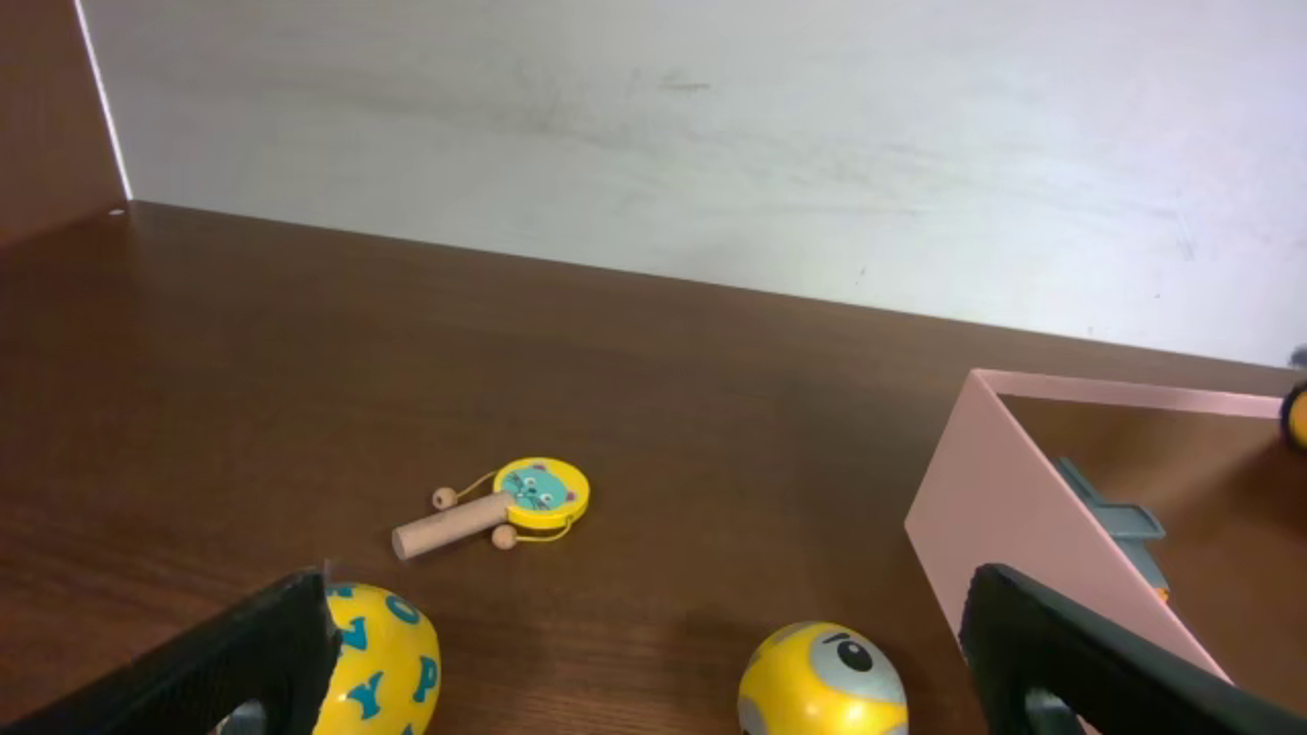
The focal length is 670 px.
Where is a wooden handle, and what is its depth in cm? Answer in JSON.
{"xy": [446, 527], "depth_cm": 30.7}
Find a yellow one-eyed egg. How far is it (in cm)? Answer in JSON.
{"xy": [819, 684], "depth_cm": 21.6}
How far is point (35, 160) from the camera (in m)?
0.55
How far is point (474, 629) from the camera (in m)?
0.28
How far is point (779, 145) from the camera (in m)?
0.56
